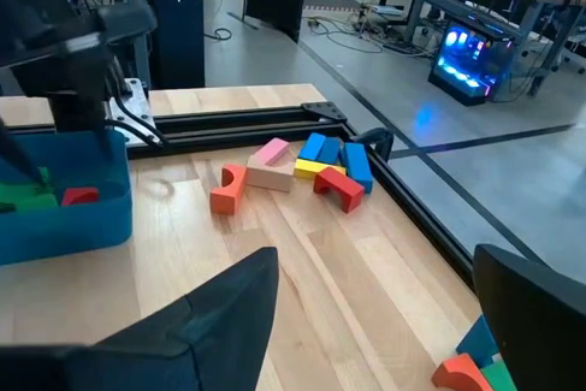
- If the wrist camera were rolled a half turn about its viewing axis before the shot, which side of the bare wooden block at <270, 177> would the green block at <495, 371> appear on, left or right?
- left
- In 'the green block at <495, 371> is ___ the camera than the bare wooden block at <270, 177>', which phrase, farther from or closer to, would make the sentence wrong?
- farther from
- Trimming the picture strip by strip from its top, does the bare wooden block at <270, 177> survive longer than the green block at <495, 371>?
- no
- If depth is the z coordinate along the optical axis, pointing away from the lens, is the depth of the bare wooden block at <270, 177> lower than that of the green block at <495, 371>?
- no
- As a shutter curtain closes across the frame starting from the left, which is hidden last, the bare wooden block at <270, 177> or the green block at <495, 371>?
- the green block
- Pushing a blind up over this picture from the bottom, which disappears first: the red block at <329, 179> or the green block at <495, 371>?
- the green block
